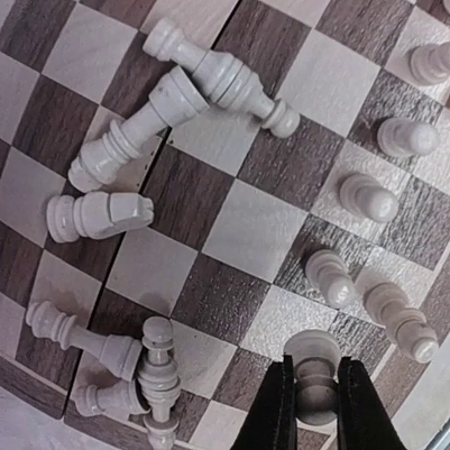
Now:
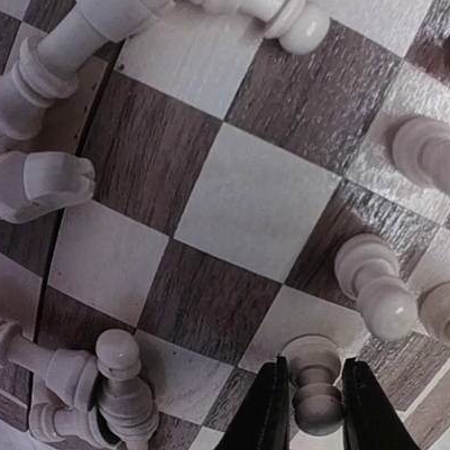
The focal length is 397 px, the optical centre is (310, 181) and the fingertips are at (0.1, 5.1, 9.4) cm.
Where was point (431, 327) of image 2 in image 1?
[373, 313]
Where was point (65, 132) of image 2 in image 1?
[130, 181]
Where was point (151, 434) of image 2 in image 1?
[174, 402]
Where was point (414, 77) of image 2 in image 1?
[353, 149]
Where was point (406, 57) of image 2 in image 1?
[348, 137]
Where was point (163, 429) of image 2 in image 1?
[180, 403]
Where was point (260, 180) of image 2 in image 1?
[258, 214]
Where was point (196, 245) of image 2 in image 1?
[216, 257]
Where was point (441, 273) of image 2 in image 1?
[379, 277]
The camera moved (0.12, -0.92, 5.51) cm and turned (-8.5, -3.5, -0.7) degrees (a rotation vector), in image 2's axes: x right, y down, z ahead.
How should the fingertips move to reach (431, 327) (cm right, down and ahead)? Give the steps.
In image 1: (373, 313)
Lens distortion: noticeable, but triangulation still works here
With the camera's turn undone = (373, 313) rotated by (8.5, 3.5, 0.7) degrees = (394, 252)
Disparity in y = 252 − 327 = -75 px
Pixels from centre = 252 − 181 = 71 px
Depth = (focal length × move down − pixels from centre × move ahead) / disparity = (397 × (-0.92) − 71 × 5.51) / (-75) = (-365.24 − 391.21) / (-75) = -756.45 / (-75) = 10.1 cm
Right of the camera ≈ 3.3 cm
Down from the camera ≈ 4.0 cm
Offset = (right, down, depth) − fingertips = (3.3, 4.0, 10.1) − (0.1, 5.1, 9.4) = (3.2, -1.1, 0.7) cm
Between the fingers? maybe
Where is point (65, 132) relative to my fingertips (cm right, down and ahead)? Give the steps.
In image 1: (130, 181)
Lens distortion: too large to triangulate
Depth by eye ≈ 8.1 cm
Right of the camera ≈ -5.8 cm
Down from the camera ≈ -1.1 cm
Offset = (right, down, depth) − fingertips = (-5.8, -1.1, 8.1) − (0.1, 5.1, 9.4) = (-5.9, -6.2, -1.3) cm
Between the fingers? no
